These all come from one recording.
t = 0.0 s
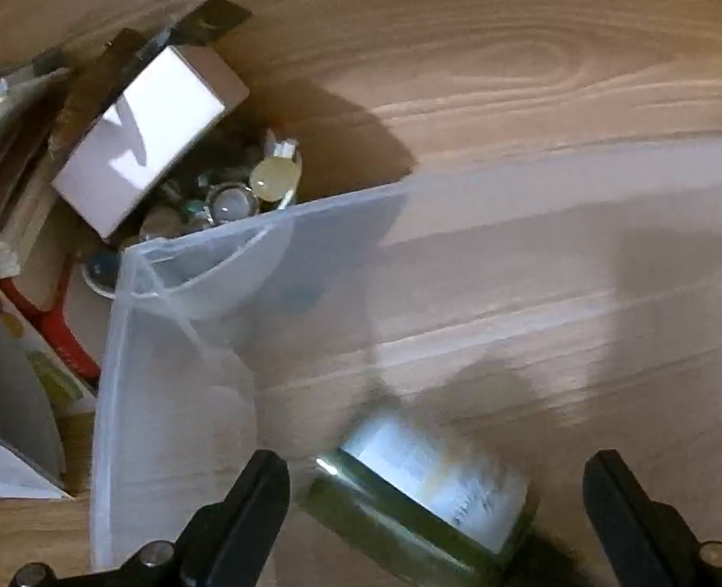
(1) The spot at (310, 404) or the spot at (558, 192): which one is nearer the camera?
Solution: spot at (558, 192)
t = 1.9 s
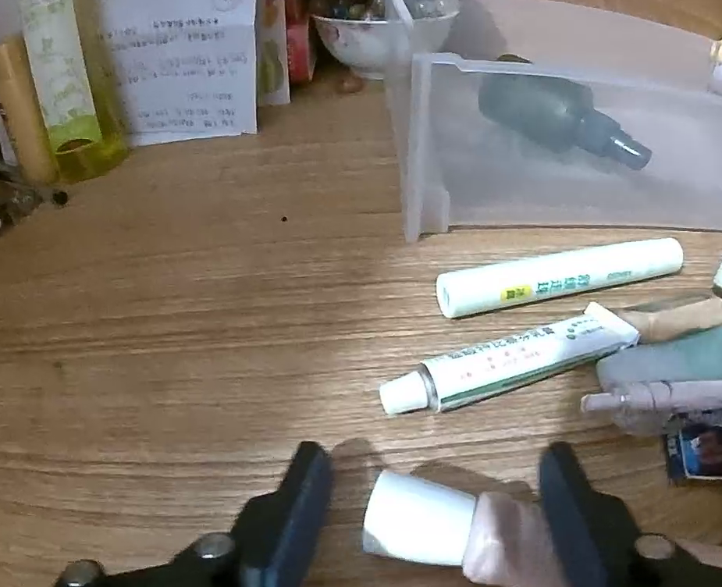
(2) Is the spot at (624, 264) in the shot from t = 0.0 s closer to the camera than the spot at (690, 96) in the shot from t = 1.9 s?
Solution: Nope.
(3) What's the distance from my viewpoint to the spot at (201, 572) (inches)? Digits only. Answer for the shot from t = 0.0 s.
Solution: 2.7
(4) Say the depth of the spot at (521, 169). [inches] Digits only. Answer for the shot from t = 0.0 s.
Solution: 5.6
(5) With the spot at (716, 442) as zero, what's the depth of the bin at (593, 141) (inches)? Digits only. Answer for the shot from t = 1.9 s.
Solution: 2.0
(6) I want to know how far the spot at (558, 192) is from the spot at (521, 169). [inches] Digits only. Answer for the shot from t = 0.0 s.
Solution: 0.8
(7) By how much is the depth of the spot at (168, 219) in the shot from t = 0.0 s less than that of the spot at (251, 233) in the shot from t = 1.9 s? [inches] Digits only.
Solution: 1.2
